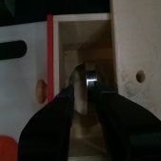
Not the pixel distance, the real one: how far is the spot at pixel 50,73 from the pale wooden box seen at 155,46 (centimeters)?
9.9 cm

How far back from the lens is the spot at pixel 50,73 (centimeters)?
13.5 cm

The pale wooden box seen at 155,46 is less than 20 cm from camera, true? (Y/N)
Y

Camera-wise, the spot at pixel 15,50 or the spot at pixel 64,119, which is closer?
The spot at pixel 64,119

